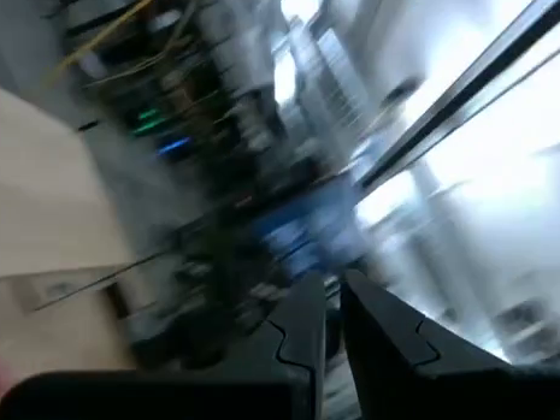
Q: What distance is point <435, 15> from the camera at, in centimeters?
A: about 264.7 cm
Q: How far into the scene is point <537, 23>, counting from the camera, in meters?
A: about 1.792 m
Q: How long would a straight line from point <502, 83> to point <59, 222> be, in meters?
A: about 2.525 m
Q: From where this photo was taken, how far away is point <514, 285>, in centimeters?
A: about 273.4 cm
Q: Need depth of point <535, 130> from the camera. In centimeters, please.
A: about 224.2 cm
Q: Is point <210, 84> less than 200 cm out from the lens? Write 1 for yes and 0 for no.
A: 0
